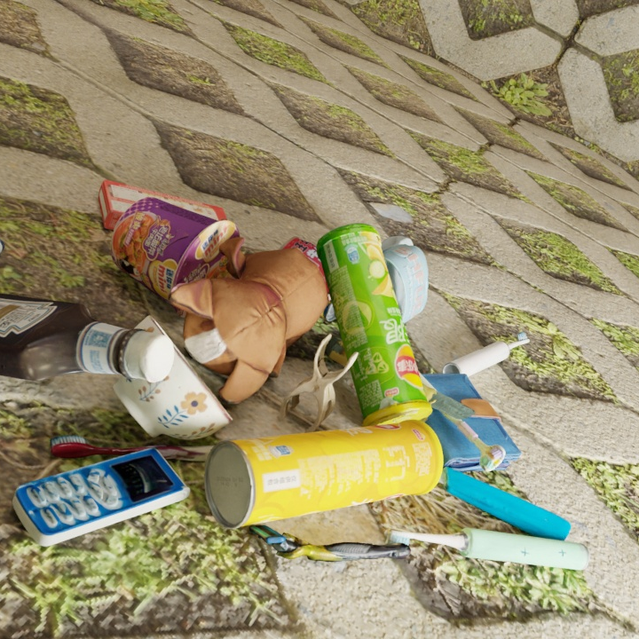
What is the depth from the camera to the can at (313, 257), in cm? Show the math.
Opposite edges: (291, 238), (335, 321)
True size parallel to the image plane ≈ 11.2 cm
Apparent size = √((335 − 291)² + (321 − 238)²) = 94 px
Focal length ≈ 810 px
Depth = focal length × true size ÷ apparent size = 810 × 11.2 ÷ 94 = 96.5 cm
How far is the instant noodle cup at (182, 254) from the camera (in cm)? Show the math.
Opposite edges: (112, 236), (239, 236)
True size parallel to the image plane ≈ 13.2 cm
Apparent size = 239 − 112 = 127 px
Depth = focal length × true size ÷ apparent size = 810 × 13.2 ÷ 127 = 84.2 cm
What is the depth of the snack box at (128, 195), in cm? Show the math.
Opposite edges: (102, 220), (223, 209)
True size parallel to the image plane ≈ 14.6 cm
Apparent size = √((223 − 102)² + (220 − 209)²) = 121 px
Depth = focal length × true size ÷ apparent size = 810 × 14.6 ÷ 121 = 97.7 cm
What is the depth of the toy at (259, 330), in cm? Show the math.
Opposite edges: (205, 365), (317, 264)
True size parallel to the image plane ≈ 14.8 cm
Apparent size = √((317 − 205)² + (365 − 264)²) = 151 px
Depth = focal length × true size ÷ apparent size = 810 × 14.8 ÷ 151 = 79.4 cm
